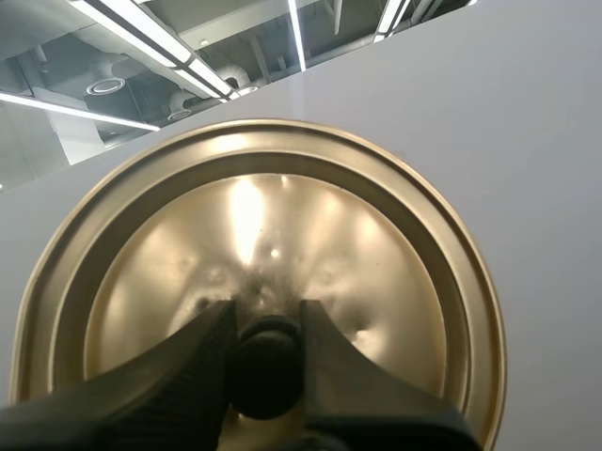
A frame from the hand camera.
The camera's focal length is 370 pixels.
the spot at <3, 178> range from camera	1.76 meters
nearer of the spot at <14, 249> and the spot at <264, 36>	the spot at <14, 249>
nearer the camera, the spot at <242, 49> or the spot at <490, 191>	the spot at <490, 191>
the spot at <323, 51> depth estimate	2.12 meters
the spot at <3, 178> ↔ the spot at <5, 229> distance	1.84 meters
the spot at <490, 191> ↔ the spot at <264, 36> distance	1.92 meters
